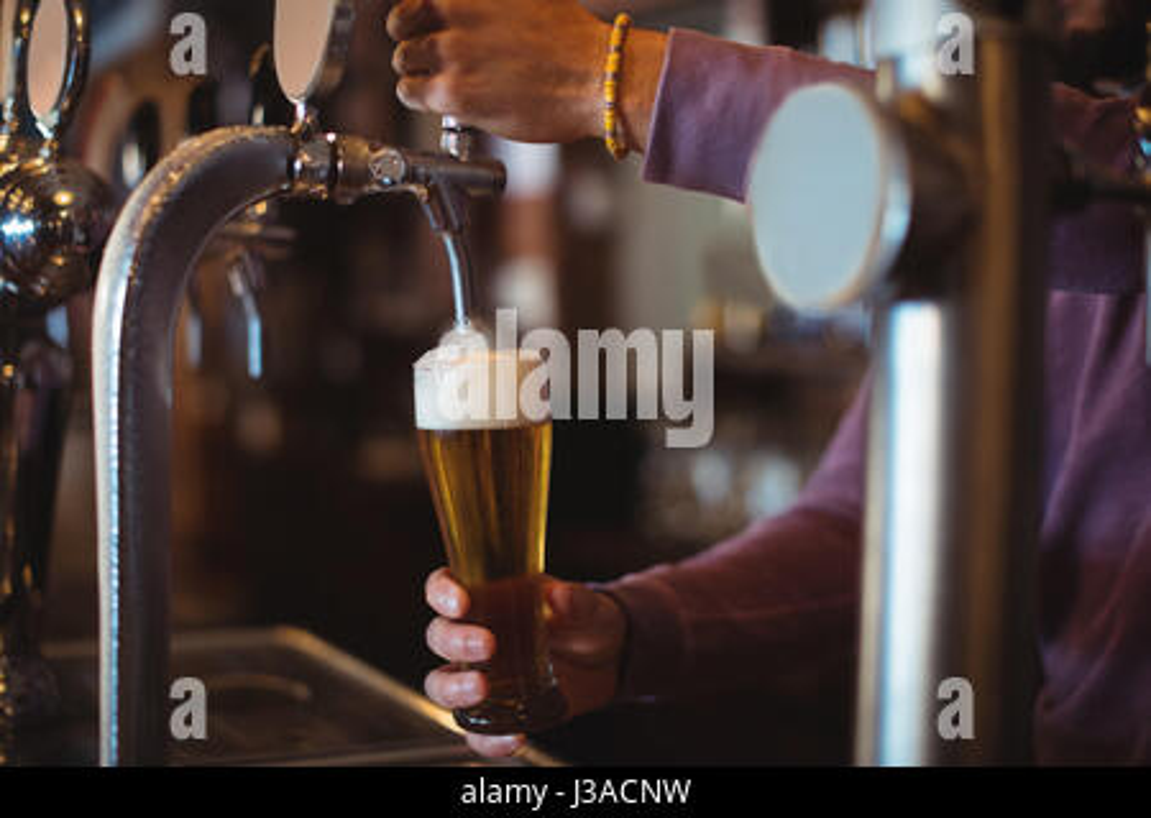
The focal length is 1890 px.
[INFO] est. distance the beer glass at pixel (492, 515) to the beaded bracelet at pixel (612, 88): 10 inches
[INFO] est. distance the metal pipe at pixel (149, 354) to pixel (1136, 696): 26 inches
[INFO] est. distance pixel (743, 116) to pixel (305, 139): 8 inches
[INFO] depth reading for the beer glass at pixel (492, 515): 40 inches
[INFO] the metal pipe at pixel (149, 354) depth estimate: 33 inches
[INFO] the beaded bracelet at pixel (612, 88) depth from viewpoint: 35 inches
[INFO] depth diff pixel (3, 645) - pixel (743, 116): 17 inches
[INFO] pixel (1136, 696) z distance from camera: 46 inches
